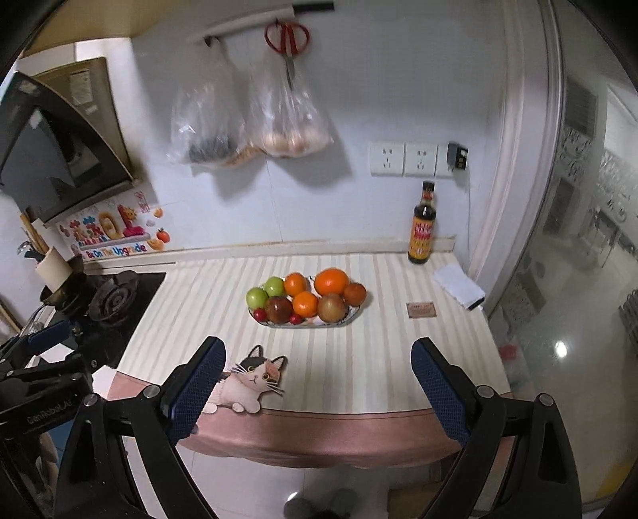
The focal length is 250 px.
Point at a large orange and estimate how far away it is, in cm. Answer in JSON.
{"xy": [331, 280], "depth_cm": 57.4}
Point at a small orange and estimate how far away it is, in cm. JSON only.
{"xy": [304, 303], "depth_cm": 55.7}
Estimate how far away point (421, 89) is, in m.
0.421
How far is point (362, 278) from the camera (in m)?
0.673
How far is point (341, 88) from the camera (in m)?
0.444
